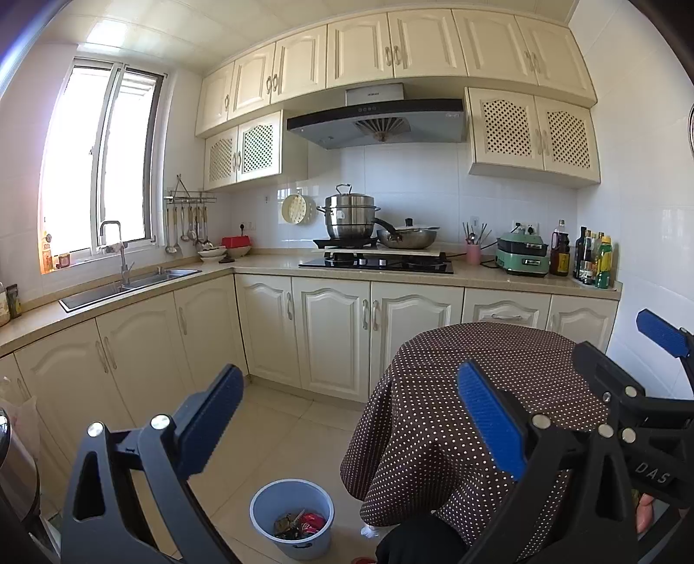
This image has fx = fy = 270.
More than 52 centimeters between the camera and the stove at 378,263?
[A] Yes [B] No
A
More than 70 centimeters between the camera and the spot at pixel 319,244?
[A] Yes [B] No
A
More than 60 centimeters between the camera and the spot at pixel 317,375?
[A] Yes [B] No
A
More than 30 centimeters between the camera and the blue bin at 292,516?
[A] No [B] Yes
B
More than 70 centimeters between the camera and the spot at pixel 258,458?
[A] No [B] Yes
B
More than 30 centimeters between the camera and the spot at pixel 125,317?
[A] No [B] Yes
B
